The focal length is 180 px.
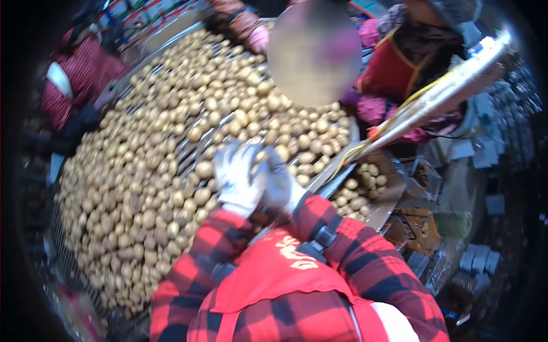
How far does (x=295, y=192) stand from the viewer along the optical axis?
0.375 m

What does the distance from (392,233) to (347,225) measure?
84.3cm

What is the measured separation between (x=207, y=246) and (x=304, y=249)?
0.194 metres

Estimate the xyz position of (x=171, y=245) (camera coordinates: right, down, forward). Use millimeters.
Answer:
(-338, 194, 422)

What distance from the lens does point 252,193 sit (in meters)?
0.338

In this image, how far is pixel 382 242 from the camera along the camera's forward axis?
293mm

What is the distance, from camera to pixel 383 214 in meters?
0.675

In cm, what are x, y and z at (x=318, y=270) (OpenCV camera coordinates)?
(4.9, 12.7, 22.3)

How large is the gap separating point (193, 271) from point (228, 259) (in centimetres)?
7.7

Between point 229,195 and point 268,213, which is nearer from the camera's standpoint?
point 229,195

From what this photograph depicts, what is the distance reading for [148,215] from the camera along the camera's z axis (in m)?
0.399

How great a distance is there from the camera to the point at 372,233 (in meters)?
0.321

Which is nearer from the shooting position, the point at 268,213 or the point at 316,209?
the point at 316,209

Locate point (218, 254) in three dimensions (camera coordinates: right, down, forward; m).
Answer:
(-0.125, 0.142, 0.302)

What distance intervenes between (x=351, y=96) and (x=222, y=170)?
1.597 feet

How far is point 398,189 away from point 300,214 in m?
0.625

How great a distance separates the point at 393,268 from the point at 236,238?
0.287m

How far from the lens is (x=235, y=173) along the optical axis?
13.17 inches

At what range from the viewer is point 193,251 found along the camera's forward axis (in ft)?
0.967

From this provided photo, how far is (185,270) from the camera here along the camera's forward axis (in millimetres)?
269
